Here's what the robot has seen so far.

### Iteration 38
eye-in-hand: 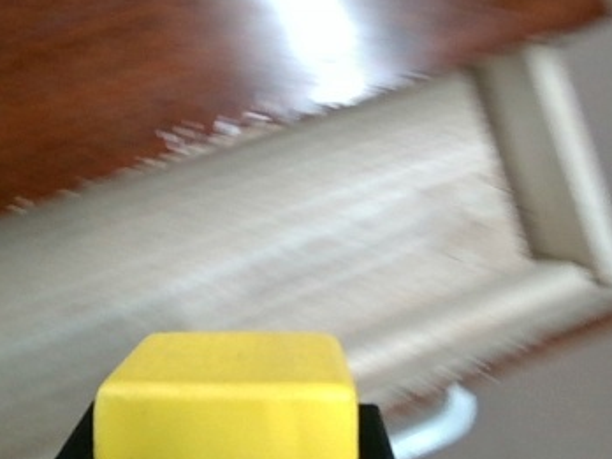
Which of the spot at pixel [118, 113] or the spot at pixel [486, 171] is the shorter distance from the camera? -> the spot at pixel [118, 113]

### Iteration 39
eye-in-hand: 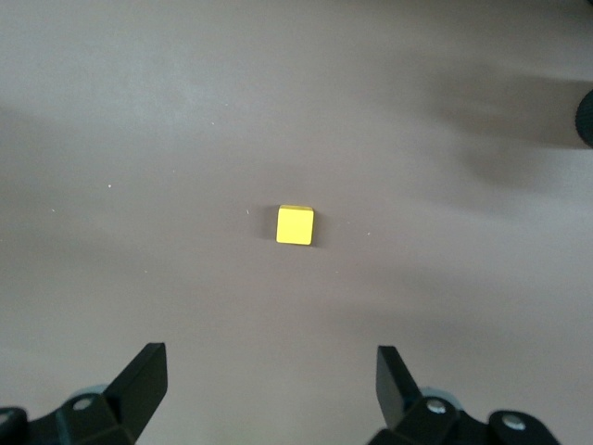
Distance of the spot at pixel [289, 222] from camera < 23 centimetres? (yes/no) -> no
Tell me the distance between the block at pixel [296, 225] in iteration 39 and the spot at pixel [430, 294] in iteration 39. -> approx. 24.9 centimetres
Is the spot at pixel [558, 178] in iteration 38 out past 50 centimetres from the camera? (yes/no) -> no
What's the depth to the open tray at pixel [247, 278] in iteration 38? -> approx. 33.2 centimetres
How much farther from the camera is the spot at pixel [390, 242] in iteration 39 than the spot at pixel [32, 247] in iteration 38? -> 24.9 centimetres
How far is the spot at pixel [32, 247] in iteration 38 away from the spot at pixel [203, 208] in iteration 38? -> approx. 8.1 centimetres
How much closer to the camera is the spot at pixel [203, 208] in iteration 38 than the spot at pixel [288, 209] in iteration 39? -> 18.9 centimetres
